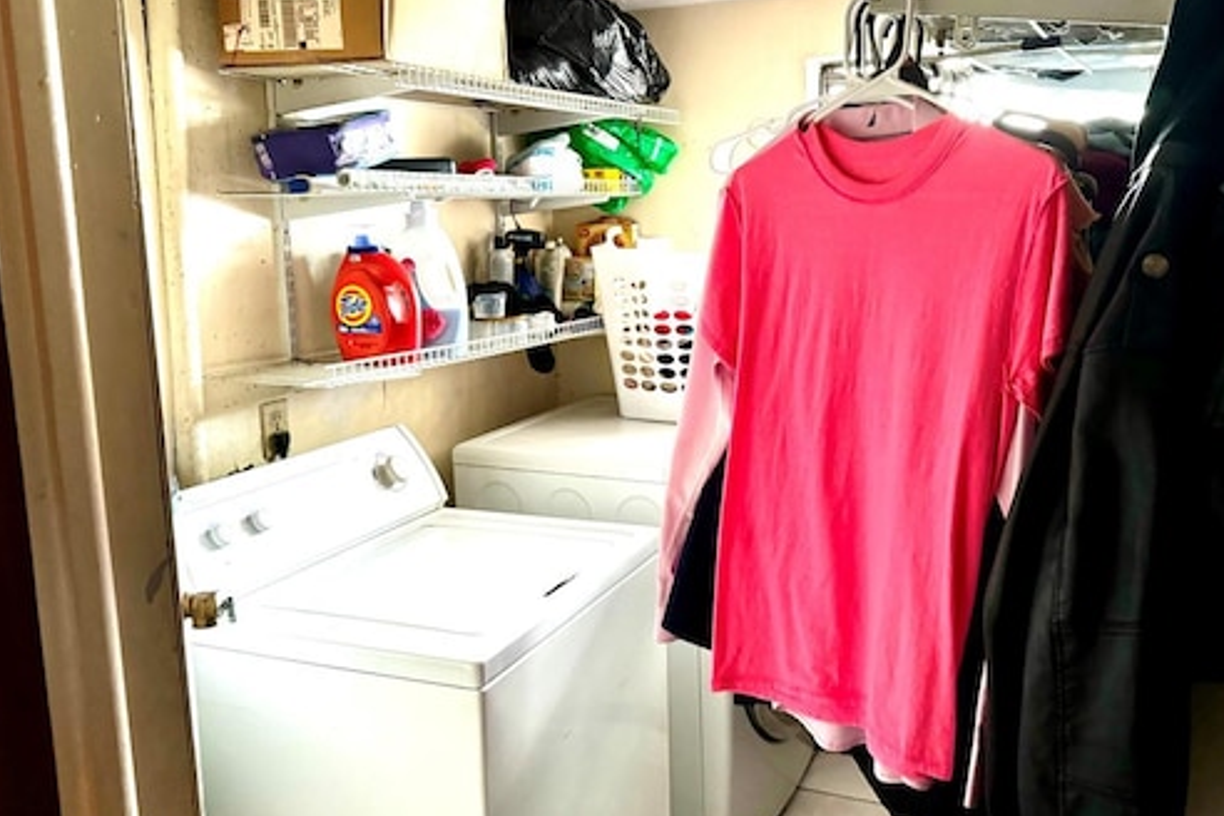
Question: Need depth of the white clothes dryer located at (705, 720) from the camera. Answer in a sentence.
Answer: From the lens, the white clothes dryer located at (705, 720) is about 2.47 m away.

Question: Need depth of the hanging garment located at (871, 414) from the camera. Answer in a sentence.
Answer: From the lens, the hanging garment located at (871, 414) is about 1.57 m away.

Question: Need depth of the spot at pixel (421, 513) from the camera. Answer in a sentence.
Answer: From the lens, the spot at pixel (421, 513) is about 2.34 m away.

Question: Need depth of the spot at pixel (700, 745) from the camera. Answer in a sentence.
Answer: From the lens, the spot at pixel (700, 745) is about 2.48 m away.

